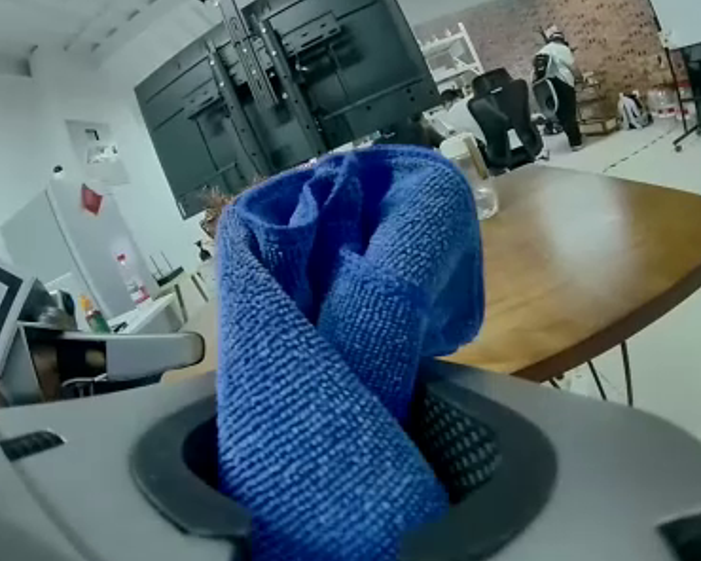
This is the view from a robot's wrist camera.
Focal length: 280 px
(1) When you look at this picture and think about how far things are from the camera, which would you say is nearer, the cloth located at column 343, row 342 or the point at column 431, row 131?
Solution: the cloth located at column 343, row 342
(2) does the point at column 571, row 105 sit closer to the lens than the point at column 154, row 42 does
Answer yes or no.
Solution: no
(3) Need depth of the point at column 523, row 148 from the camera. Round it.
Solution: about 1.9 m
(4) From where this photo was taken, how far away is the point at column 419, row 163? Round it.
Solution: about 0.1 m
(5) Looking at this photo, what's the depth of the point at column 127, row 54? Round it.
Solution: about 1.7 m
